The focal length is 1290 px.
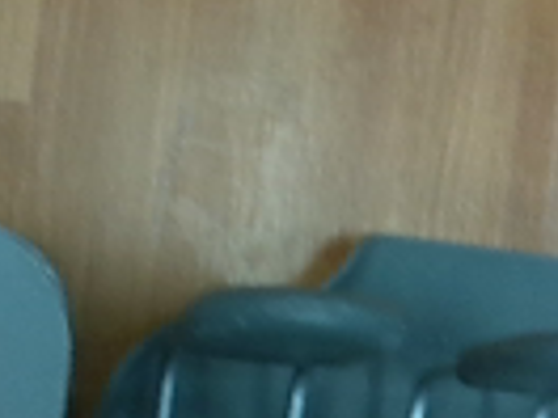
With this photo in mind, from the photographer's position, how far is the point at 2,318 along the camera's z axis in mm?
228

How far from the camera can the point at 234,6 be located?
35.6 centimetres

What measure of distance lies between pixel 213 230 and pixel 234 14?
59 mm

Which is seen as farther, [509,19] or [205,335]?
[509,19]

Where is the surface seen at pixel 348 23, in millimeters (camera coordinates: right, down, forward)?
(19, -52, 361)

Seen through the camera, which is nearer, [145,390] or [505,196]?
[145,390]

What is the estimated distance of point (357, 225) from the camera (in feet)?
1.180

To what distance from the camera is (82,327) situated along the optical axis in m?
0.346

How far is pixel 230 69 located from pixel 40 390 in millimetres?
148

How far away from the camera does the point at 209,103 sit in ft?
1.162

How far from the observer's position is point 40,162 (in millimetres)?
346

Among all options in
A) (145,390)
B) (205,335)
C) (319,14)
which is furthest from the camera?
(319,14)

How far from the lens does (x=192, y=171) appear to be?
0.353 meters

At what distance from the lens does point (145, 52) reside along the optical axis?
0.352 meters

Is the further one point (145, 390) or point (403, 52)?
point (403, 52)

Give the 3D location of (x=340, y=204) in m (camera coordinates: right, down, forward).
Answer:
(0.017, -0.001, 0.359)

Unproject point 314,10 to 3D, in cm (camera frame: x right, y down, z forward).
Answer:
(1.0, -5.5, 36.0)

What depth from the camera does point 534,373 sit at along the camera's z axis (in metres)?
0.235

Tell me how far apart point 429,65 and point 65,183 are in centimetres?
10.6

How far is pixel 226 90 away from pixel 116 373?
3.41 inches

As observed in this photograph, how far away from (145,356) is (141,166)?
2.27 inches

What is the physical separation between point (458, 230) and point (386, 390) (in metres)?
0.055

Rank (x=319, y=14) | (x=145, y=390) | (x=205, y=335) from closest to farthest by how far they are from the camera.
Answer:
1. (x=205, y=335)
2. (x=145, y=390)
3. (x=319, y=14)
